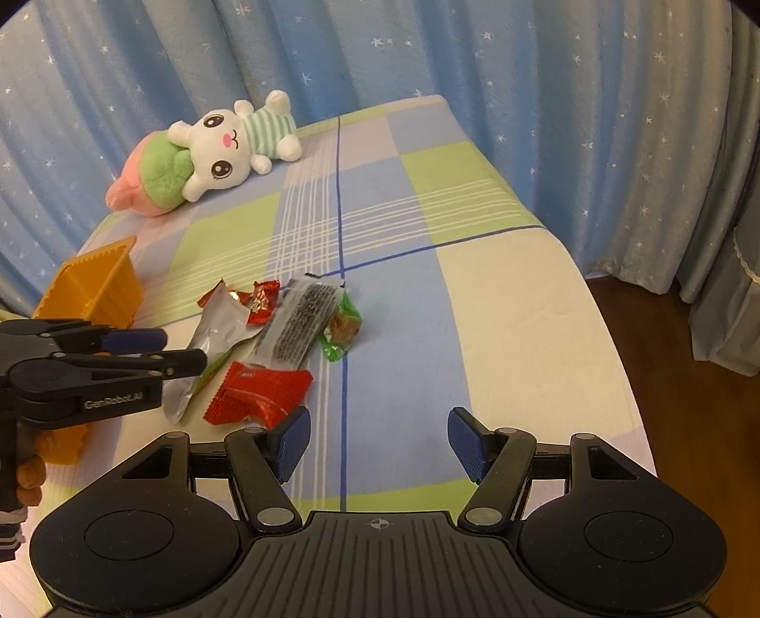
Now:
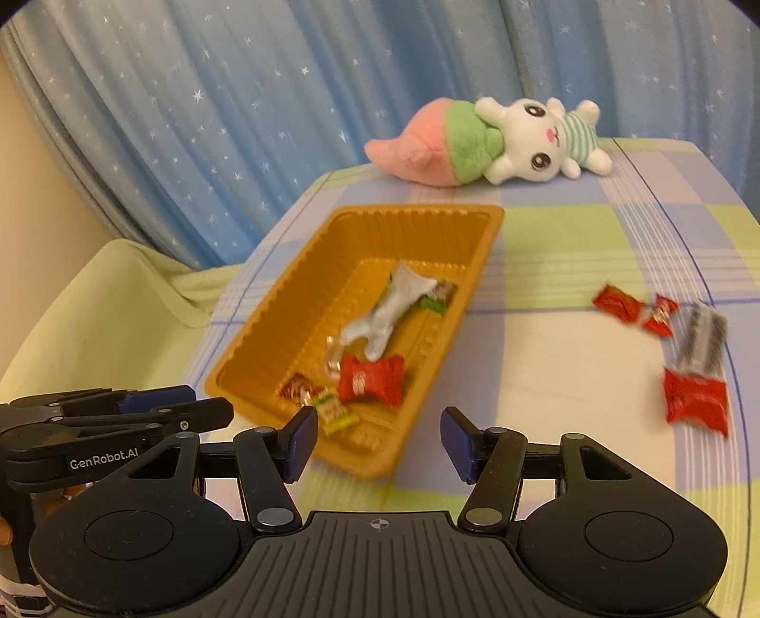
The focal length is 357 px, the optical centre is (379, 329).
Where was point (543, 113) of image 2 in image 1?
[221, 120]
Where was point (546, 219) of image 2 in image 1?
[214, 227]
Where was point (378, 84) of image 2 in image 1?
[133, 123]
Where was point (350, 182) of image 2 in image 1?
[114, 223]
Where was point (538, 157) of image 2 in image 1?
[217, 166]
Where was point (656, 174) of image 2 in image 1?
[358, 140]
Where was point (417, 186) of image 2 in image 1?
[148, 218]
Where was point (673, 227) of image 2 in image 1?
[337, 195]
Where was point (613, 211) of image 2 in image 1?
[280, 197]
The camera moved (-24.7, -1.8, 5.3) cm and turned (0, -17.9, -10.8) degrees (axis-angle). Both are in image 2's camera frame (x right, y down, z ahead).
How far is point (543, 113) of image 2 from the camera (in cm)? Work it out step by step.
Match in image 1: (221, 120)
Lens distortion: too large to triangulate
Depth ≈ 37.2 cm
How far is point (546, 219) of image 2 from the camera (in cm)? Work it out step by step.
Match in image 1: (214, 227)
Lens distortion: too large to triangulate
Depth ≈ 37.9 cm
